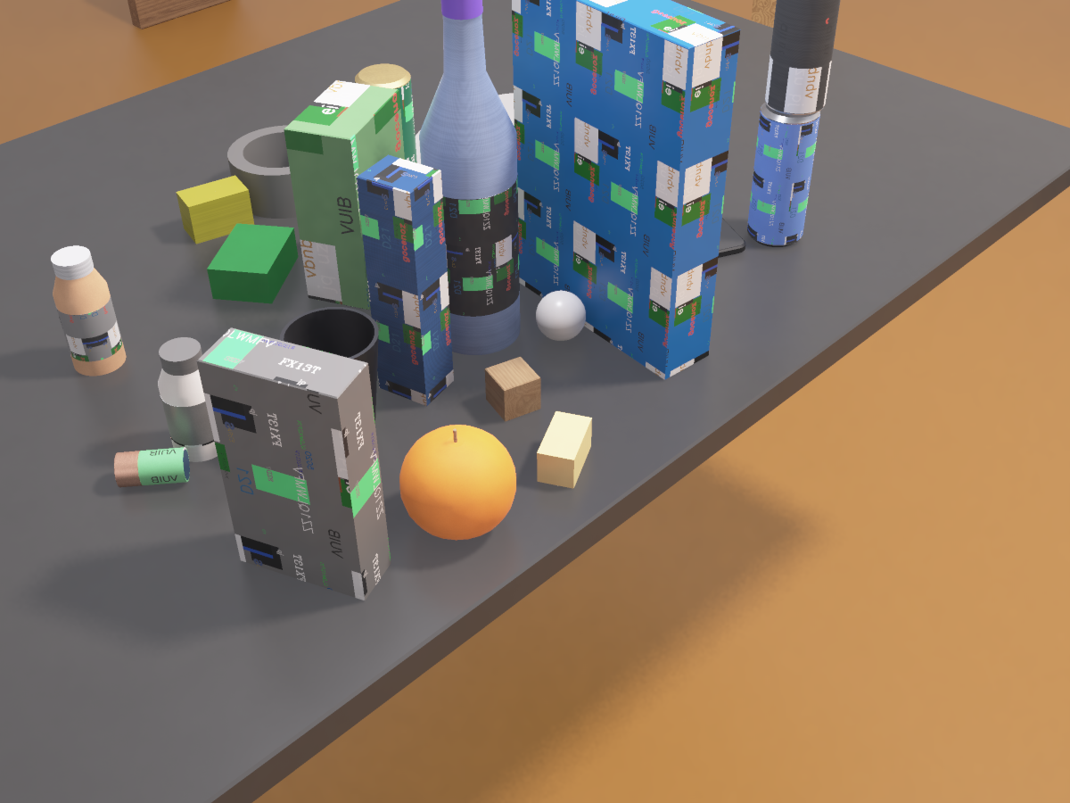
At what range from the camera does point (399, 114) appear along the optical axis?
1099 mm

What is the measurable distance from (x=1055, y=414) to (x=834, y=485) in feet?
1.398

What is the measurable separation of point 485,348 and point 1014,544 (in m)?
1.090

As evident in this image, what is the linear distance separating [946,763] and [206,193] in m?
1.091

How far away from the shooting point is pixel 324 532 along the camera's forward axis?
823 mm

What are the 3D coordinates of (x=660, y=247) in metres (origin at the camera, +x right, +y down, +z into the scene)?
(0.097, -0.119, 0.970)

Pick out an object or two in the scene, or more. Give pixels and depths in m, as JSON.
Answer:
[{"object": "box", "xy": [299, 459], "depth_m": 0.789}, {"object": "block", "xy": [563, 450], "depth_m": 0.928}]

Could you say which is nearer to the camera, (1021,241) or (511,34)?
(511,34)

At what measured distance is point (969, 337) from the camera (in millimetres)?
2223

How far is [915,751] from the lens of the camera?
1552mm

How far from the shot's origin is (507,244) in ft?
3.330

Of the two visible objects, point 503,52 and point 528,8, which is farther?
point 503,52

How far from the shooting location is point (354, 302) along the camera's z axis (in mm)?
1120

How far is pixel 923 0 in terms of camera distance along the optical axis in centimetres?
343.8

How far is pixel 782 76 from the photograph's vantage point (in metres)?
1.091

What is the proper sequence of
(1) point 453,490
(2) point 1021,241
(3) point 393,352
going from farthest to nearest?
(2) point 1021,241, (3) point 393,352, (1) point 453,490

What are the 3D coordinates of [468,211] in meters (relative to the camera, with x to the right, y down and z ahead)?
(-0.052, -0.148, 0.979)

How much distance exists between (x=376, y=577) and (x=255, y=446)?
0.130m
